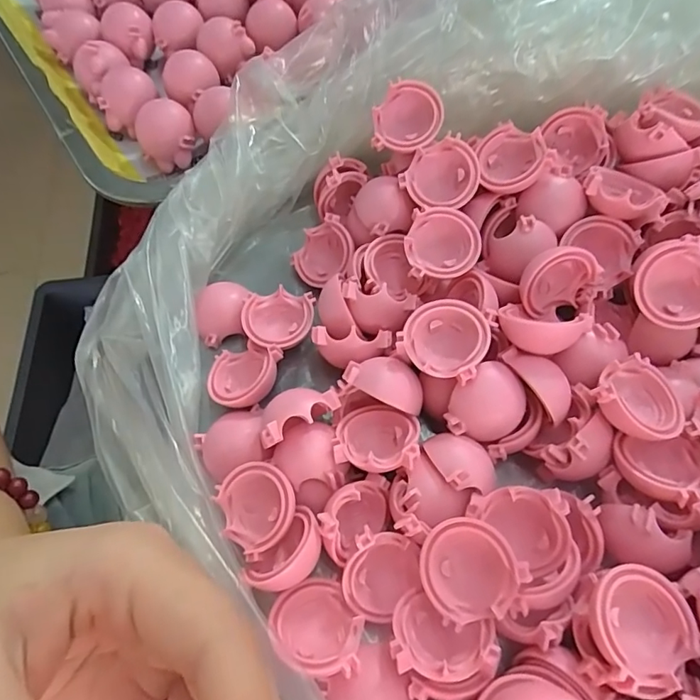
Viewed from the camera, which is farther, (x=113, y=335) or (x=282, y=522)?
(x=113, y=335)

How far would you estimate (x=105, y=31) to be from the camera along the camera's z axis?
0.914ft

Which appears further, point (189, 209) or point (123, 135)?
point (123, 135)

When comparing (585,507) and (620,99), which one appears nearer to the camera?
(585,507)

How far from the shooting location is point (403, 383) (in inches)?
7.13

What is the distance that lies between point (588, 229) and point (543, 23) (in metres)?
0.08

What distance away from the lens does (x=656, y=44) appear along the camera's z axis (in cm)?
20.3

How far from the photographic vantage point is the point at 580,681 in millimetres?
139

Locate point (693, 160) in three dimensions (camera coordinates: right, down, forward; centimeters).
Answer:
(13.8, -7.6, 20.0)

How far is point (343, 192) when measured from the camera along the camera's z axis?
230 millimetres

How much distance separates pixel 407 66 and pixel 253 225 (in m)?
0.10

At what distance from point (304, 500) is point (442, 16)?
0.669 ft

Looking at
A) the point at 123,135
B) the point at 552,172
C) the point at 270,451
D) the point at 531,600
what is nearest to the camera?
the point at 531,600

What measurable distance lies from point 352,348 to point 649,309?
10.8 cm

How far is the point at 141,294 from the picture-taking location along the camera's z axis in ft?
0.69

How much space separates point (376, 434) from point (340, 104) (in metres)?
0.14

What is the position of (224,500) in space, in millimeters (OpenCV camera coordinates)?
(-45, 54, 178)

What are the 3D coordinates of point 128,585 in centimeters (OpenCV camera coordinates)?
(-5.3, 5.7, 12.1)

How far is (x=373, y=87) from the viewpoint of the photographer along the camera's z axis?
21.7cm

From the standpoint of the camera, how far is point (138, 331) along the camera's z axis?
209mm

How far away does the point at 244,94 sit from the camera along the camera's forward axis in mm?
226

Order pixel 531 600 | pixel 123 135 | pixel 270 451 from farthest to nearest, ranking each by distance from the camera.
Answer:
pixel 123 135
pixel 270 451
pixel 531 600

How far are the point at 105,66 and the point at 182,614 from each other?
273mm
